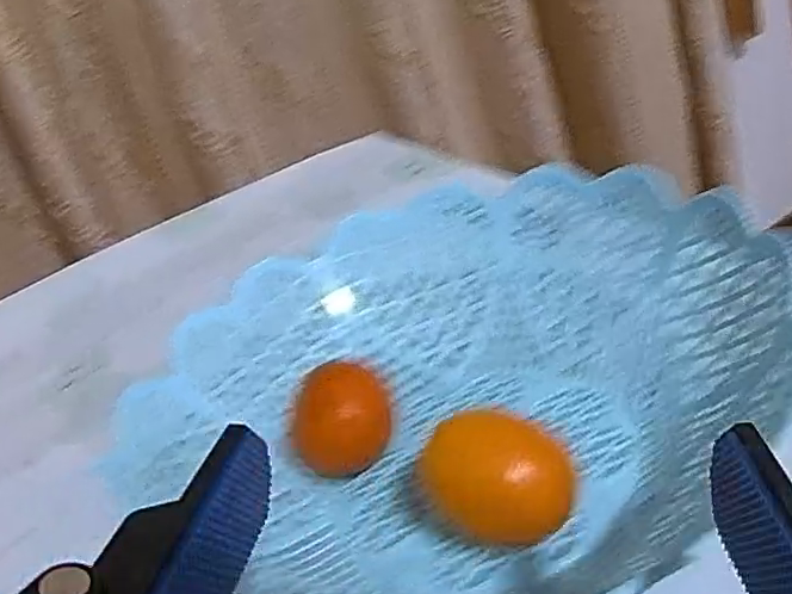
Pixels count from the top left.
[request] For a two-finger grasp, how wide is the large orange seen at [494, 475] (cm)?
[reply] 4.5 cm.
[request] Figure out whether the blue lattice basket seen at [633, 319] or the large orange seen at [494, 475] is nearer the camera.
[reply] The large orange.
